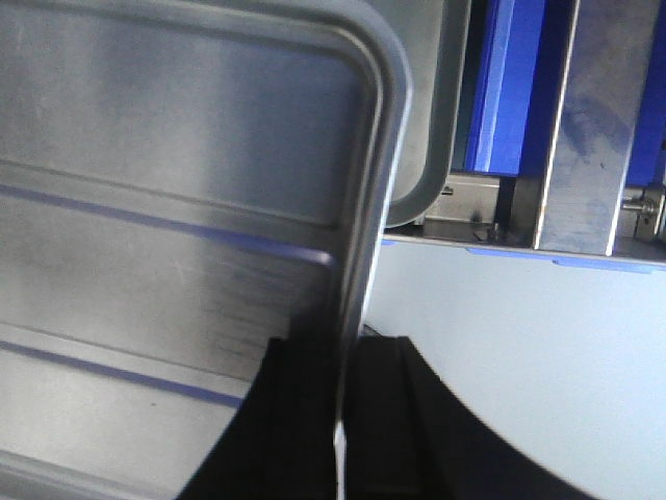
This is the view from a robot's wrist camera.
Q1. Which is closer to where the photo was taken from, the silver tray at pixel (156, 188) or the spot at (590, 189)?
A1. The silver tray at pixel (156, 188).

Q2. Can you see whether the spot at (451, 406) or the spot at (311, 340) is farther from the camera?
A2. The spot at (311, 340).

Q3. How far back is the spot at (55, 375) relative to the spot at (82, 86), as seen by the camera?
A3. 2.1 centimeters.

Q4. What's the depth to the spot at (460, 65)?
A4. 25.6 centimeters.

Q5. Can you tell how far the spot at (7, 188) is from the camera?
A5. 13.7 centimeters.

